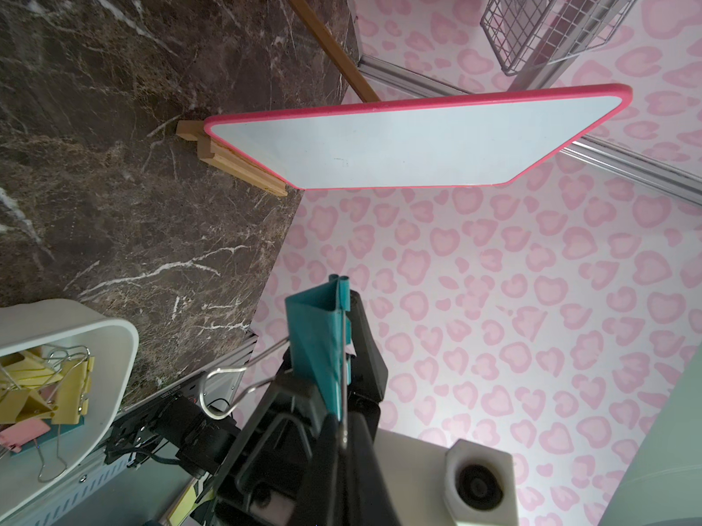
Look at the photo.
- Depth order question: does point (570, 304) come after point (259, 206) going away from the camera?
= yes
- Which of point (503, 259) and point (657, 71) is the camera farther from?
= point (503, 259)
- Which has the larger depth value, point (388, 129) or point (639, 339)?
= point (639, 339)
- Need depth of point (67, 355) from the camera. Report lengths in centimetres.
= 26.4
